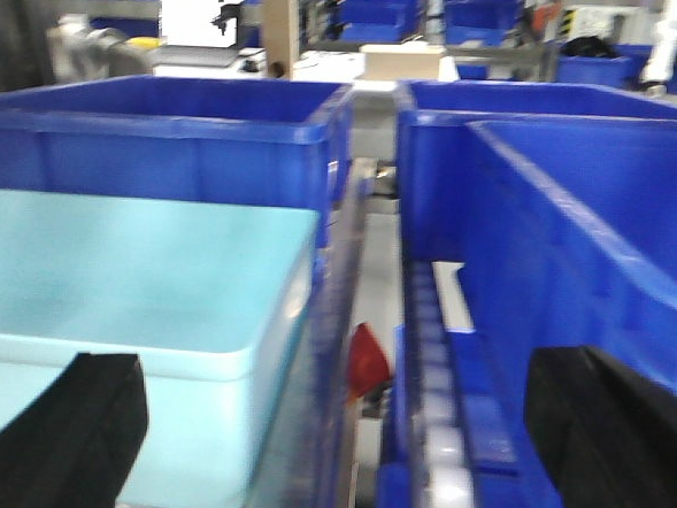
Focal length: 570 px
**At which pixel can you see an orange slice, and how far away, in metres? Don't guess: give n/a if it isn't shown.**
n/a

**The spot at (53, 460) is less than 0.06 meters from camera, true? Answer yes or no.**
no

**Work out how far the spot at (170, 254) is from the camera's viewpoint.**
about 0.526 meters

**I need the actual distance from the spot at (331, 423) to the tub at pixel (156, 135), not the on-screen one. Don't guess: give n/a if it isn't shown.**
about 0.280 meters

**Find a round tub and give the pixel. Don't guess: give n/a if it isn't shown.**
n/a

